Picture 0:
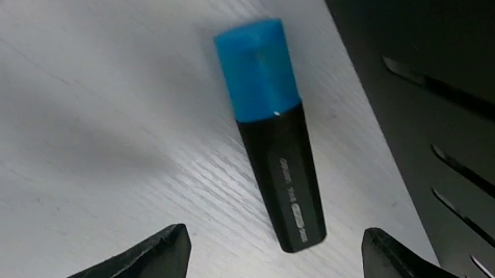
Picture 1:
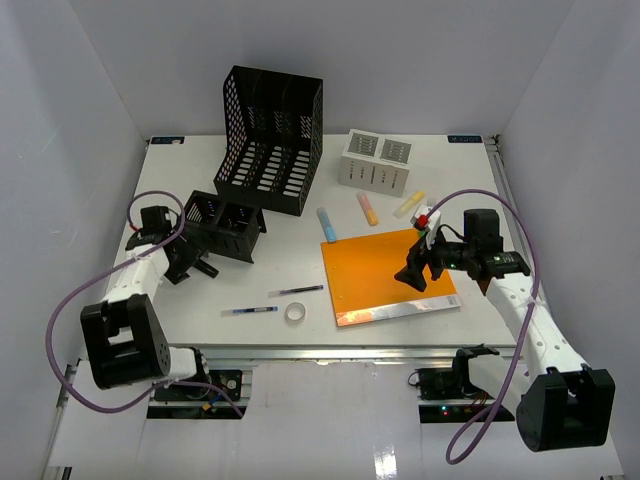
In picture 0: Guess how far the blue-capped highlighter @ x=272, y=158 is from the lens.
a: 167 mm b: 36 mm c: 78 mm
a
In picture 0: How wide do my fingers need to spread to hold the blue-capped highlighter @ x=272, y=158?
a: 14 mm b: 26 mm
b
